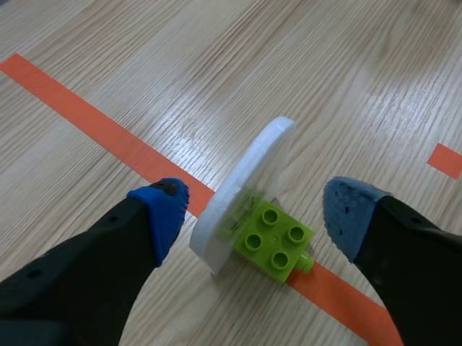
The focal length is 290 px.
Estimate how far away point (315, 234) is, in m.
0.172
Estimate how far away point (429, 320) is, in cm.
8.0
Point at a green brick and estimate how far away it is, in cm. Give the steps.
Position in the image: (273, 241)
Edges: (260, 267), (292, 218)
Apparent size = sqrt((292 - 260)^2 + (267 - 218)^2) = 59 px
Real size: about 3.2 cm
Distance = focal length * real size / apparent size = 290 * 3.2 / 59 = 15.7 cm
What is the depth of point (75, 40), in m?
0.246
